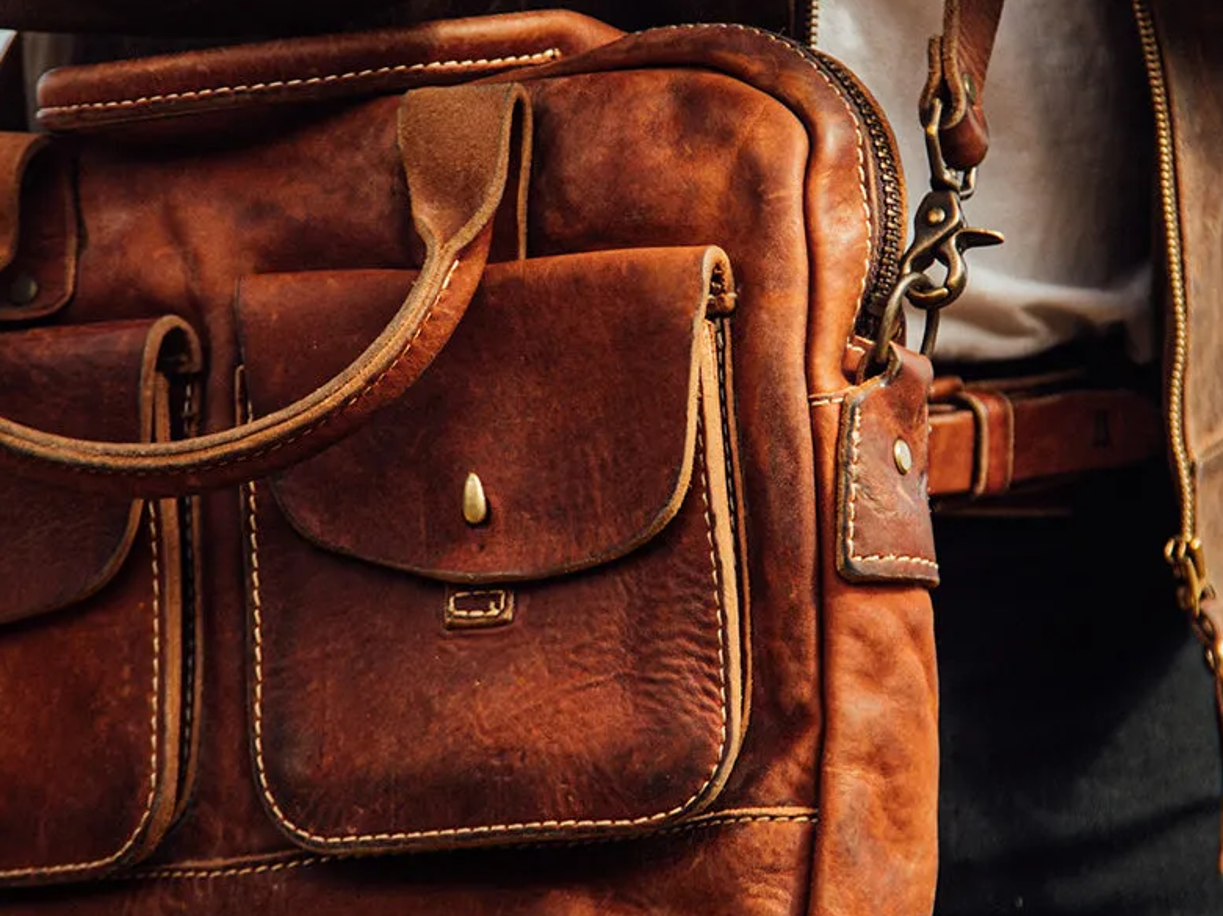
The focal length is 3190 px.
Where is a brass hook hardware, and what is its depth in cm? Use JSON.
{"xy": [932, 246], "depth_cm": 103.9}
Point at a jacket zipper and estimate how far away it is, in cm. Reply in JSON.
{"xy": [1179, 332], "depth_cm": 116.2}
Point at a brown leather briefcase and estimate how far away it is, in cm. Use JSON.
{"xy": [368, 556], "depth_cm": 104.5}
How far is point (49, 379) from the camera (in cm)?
109.4
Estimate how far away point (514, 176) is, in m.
1.05
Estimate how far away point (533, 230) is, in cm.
105.4
